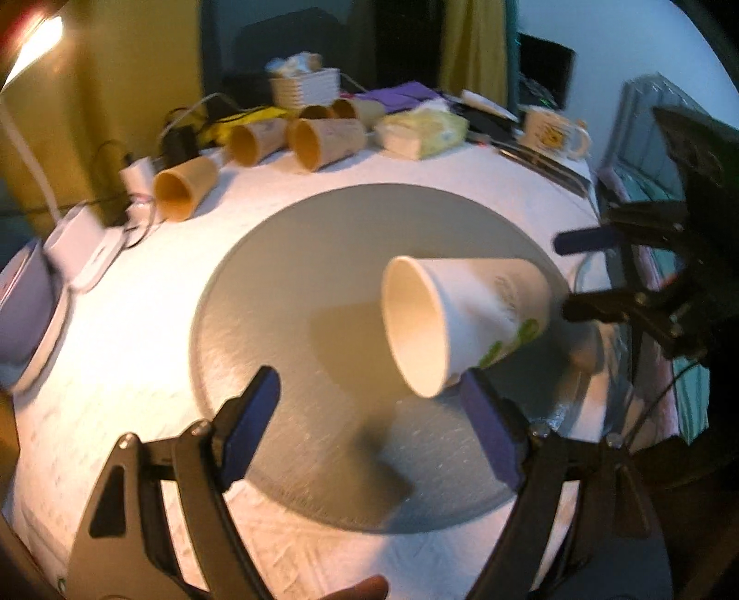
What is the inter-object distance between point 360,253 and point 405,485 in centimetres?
17.4

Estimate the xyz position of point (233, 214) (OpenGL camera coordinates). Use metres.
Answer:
(-0.153, 0.096, -0.285)

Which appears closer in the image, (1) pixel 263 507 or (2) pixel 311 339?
(1) pixel 263 507

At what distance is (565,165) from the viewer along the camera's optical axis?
1.165ft

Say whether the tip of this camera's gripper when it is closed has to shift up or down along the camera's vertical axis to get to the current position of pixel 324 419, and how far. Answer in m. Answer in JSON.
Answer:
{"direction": "down", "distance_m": 0.033}

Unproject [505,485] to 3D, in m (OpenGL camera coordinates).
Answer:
(0.076, -0.103, -0.118)

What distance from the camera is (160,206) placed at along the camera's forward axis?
0.271 meters

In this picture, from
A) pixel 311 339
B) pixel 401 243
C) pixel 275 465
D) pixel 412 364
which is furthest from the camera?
pixel 401 243

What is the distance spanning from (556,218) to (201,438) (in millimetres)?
378

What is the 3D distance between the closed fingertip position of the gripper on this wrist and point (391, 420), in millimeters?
39

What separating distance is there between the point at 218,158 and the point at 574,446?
50.8 cm

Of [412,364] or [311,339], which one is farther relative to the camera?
[311,339]

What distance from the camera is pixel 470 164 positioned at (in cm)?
35.0

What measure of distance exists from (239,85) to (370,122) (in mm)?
315

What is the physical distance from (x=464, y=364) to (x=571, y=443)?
0.059 metres

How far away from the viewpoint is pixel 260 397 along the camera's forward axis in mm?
94

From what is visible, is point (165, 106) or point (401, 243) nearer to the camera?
point (401, 243)

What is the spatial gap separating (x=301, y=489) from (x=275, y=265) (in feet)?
0.558

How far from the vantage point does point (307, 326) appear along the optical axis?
0.187 meters

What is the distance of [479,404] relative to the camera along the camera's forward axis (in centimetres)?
9.3

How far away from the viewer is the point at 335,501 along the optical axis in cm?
11.8

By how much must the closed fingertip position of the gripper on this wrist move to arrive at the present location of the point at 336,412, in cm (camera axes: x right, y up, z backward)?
(-1.8, -2.9, -1.9)

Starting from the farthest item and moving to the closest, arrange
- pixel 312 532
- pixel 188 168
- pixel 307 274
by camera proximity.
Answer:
pixel 188 168 → pixel 307 274 → pixel 312 532

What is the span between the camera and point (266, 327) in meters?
0.186

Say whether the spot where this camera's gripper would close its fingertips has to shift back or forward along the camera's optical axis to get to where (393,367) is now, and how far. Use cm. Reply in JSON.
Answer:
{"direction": "forward", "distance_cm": 3.6}

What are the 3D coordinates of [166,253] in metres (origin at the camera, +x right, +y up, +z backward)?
(-0.219, 0.050, -0.247)

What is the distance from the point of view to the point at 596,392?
0.147 m
